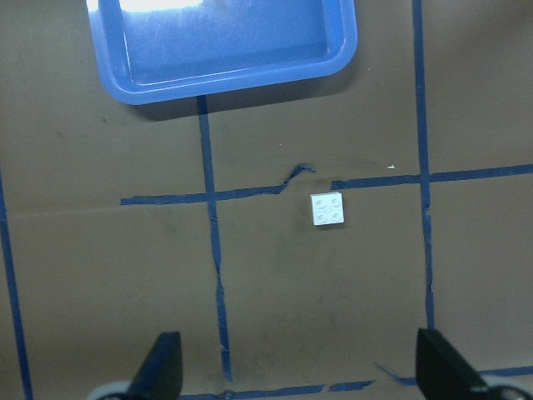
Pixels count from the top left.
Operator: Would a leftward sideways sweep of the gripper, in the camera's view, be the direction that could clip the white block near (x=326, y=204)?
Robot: no
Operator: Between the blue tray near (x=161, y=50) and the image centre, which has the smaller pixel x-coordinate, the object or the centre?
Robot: the object
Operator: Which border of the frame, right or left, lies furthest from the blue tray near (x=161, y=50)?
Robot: right
